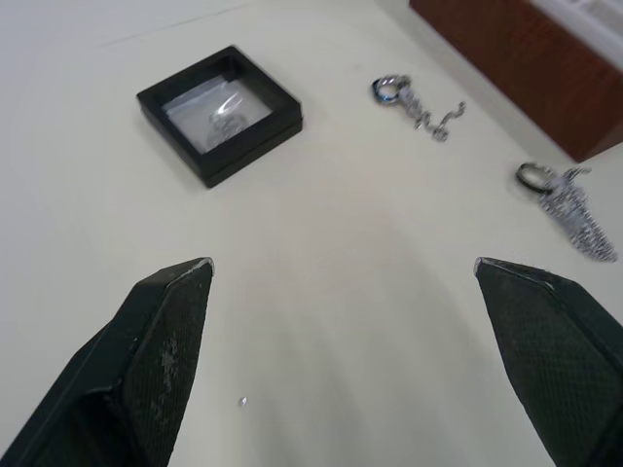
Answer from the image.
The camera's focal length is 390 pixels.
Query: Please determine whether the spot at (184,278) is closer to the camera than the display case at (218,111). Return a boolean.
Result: true
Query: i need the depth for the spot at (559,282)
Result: 7 cm
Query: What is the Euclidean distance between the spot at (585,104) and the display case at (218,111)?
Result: 19 cm
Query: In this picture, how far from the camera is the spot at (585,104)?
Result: 19 cm
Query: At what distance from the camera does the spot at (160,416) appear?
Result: 7 cm
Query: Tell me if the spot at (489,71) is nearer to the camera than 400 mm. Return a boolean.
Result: true
